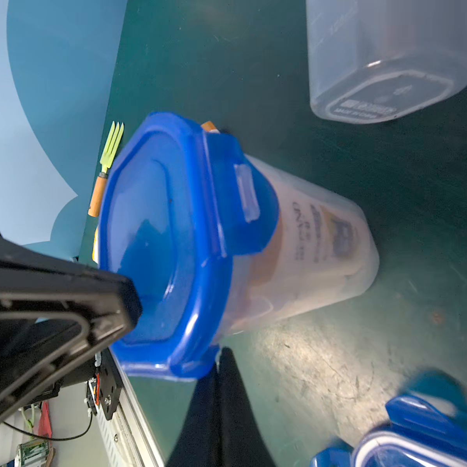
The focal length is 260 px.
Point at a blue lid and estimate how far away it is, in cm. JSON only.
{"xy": [190, 209], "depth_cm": 7.6}
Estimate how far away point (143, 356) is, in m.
0.09
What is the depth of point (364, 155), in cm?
17.7
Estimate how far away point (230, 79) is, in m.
0.29
